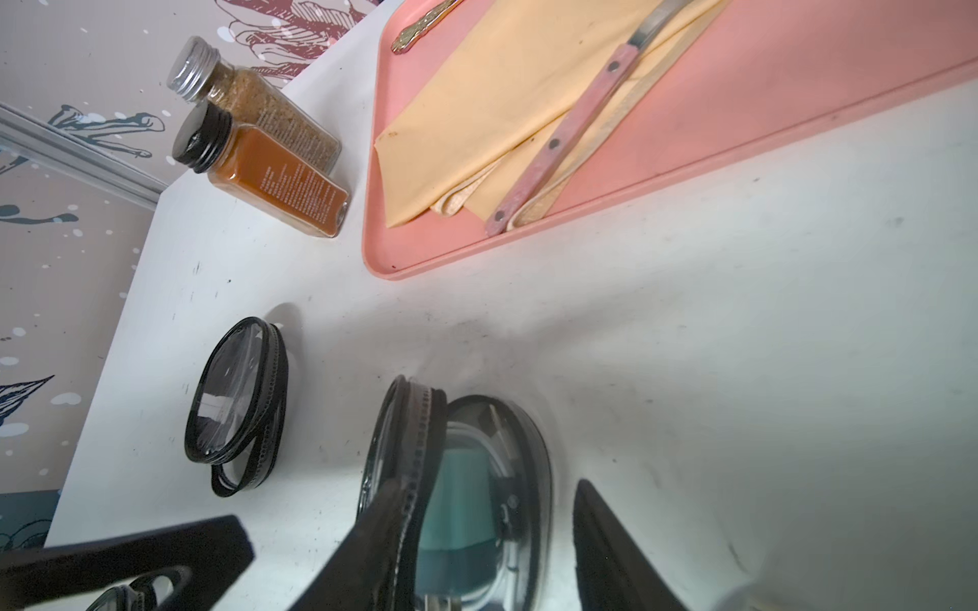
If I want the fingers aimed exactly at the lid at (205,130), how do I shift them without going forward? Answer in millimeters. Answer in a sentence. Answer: The end effector points straight at the lid at (205,130) after shifting 175 mm to the left and 82 mm up.
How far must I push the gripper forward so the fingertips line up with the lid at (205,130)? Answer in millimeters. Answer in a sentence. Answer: Looking down the gripper's axis, the fingertips are behind the lid at (205,130) by 169 mm.
